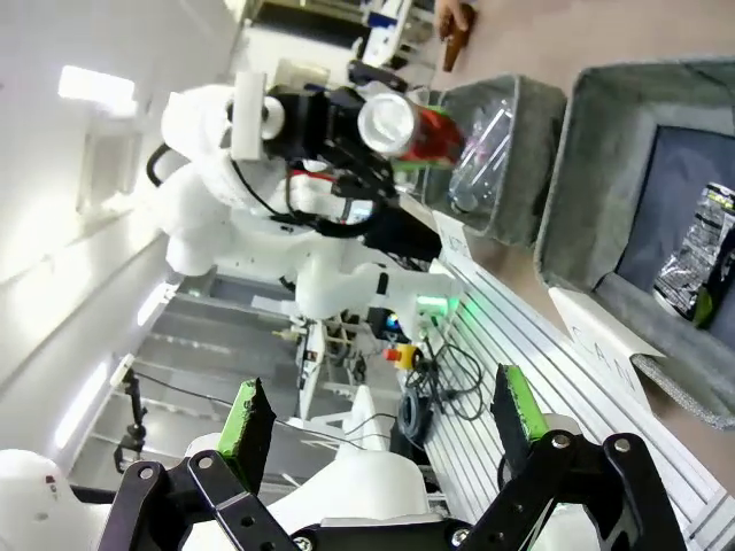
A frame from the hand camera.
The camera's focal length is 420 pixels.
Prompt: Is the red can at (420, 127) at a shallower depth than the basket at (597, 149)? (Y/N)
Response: Y

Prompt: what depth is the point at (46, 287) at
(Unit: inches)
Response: around 80.7 in

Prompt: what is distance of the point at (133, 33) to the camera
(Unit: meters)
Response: around 2.381 m

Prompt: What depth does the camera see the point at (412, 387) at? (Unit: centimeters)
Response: around 102.9 cm

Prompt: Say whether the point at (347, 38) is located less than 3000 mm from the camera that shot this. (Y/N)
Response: N

